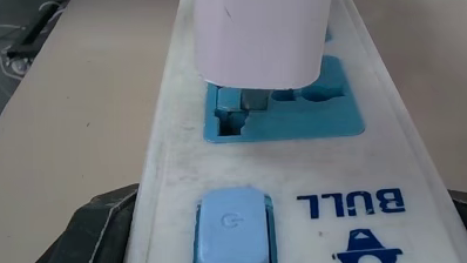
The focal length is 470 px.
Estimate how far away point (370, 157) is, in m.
0.09
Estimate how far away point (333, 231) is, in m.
0.07
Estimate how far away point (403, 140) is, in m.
0.09
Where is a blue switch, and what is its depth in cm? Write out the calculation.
Position in the image: (232, 223)
Edge pixels: (197, 238), (268, 238)
Size in the image = 268 - 197 = 71 px
Physical size ~ 1.1 cm
Depth = focal length * physical size / size in the image = 470 * 1.1 / 71 = 7.3 cm
